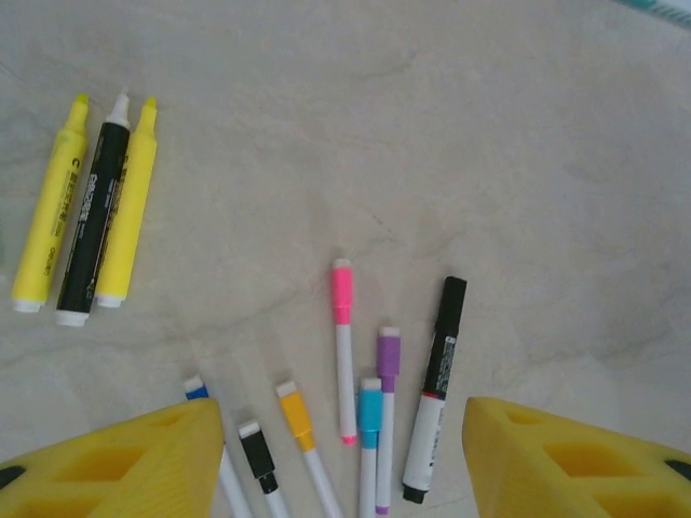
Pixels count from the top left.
Find the depth of the blue-capped pen at column 195, row 386. Measure in cm. Round it. Spell it out.
Answer: twenty-four centimetres
i need the depth for the black-capped pen at column 258, row 455
Measure in cm. Round it. Spell it out.
Answer: twenty-four centimetres
does the camera sit more than 20 centimetres from pixel column 402, row 371
(Y/N)
Answer: Y
Depth of the thin pens at column 346, row 378 from the viewer (cm)? Round it. Spell it out.
Answer: twenty-six centimetres
I need the actual distance from the black-capped pen at column 258, row 455 to the thin pens at column 346, row 378, not the on-screen one. Measure in cm. Round it. Spell it out.
Answer: seven centimetres
Based on this photo, what's the distance between the blue-capped pen at column 195, row 386 and pixel column 458, row 109 (cm)? Round it. Spell it out.
Answer: twenty-seven centimetres
depth of pixel column 149, row 340
Measure in cm. Round it. Spell it out.
Answer: twenty-four centimetres
